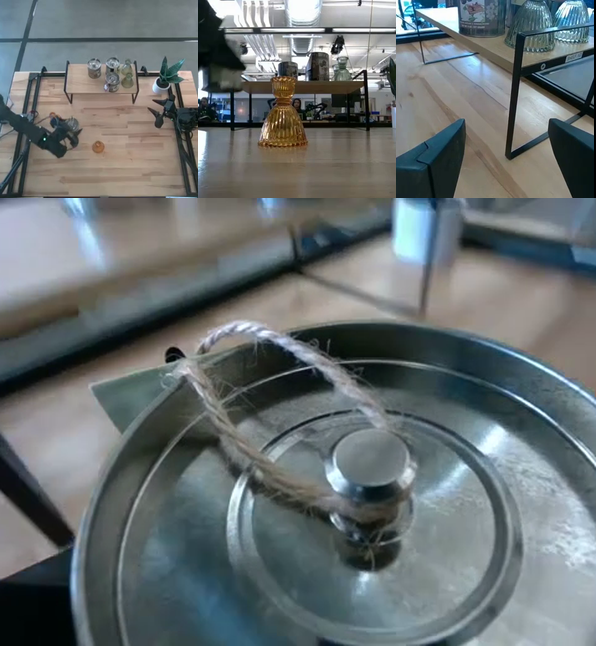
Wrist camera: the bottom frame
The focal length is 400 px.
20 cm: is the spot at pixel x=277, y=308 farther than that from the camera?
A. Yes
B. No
A
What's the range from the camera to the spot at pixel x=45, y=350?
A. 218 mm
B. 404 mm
B
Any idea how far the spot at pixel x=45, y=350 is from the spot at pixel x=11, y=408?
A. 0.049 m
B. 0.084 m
B
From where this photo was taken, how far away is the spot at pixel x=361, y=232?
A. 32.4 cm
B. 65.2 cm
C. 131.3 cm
B
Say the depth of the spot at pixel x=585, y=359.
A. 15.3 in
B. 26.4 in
A
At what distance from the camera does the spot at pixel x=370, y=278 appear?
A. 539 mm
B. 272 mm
A
